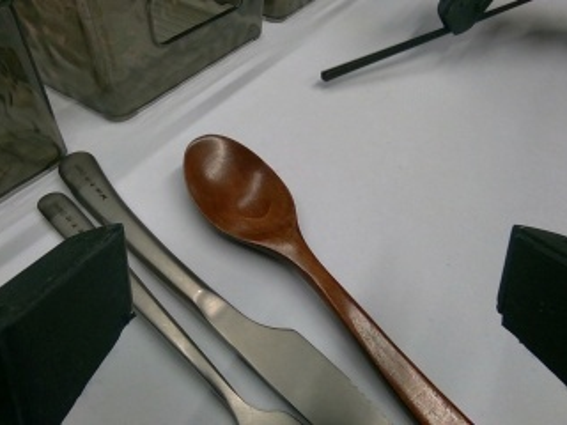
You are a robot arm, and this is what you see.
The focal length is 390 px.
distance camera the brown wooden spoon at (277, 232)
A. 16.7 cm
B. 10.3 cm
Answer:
A
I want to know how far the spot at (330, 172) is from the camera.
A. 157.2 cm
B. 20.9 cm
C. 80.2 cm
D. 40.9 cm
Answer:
B
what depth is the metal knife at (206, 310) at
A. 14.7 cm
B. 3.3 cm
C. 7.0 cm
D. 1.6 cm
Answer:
A
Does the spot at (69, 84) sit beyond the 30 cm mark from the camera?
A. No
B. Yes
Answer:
A
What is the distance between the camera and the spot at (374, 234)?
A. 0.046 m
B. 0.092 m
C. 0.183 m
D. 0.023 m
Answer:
C
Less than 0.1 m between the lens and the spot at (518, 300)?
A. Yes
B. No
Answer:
A
